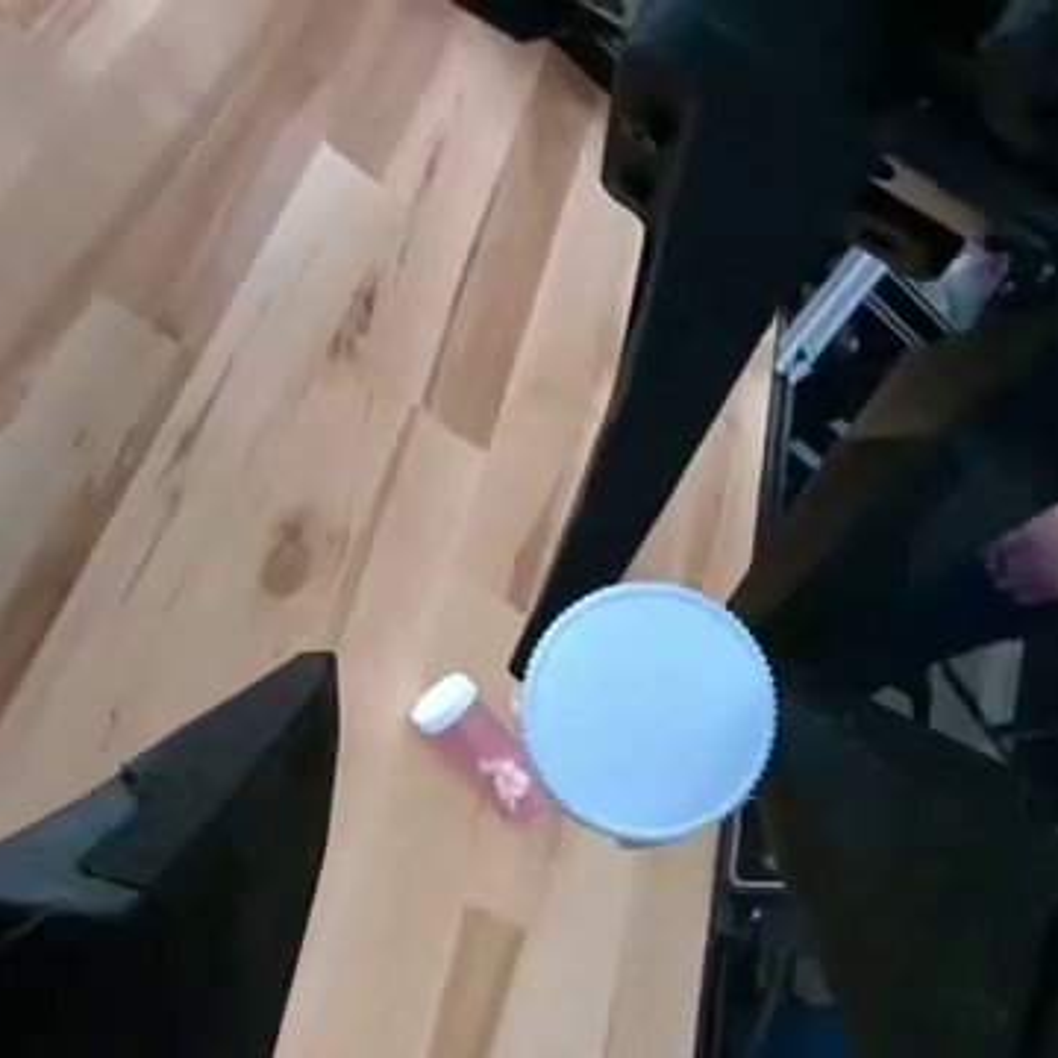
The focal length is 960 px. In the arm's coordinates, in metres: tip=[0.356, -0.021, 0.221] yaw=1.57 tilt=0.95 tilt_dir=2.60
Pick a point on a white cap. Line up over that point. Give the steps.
White cap: pixel (648, 692)
Where the gripper would land: (561, 702)
Error right in the image ≈ -0.002 m
Error up in the image ≈ -0.002 m
Image right, in the arm's axes = (cos(yaw), sin(yaw)) = (cos(1.57), sin(1.57)) = (0.001, 1.000)
Image up, in the arm's axes = (-sin(yaw), cos(yaw)) = (-1.000, 0.001)
Move = error right × image right + error up × image up = -0.002 × (0.001, 1.000) + (-0.002) × (-1.000, 0.001) = (0.002, -0.002) m
Target = tip + move = (0.356, -0.021) + (0.002, -0.002) = (0.358, -0.023) m
Length of the move = √(0.002² + (-0.002)²) = 0.003 m
Lined up before moving (within 0.02 m)? 0.003 < 0.02, so yes
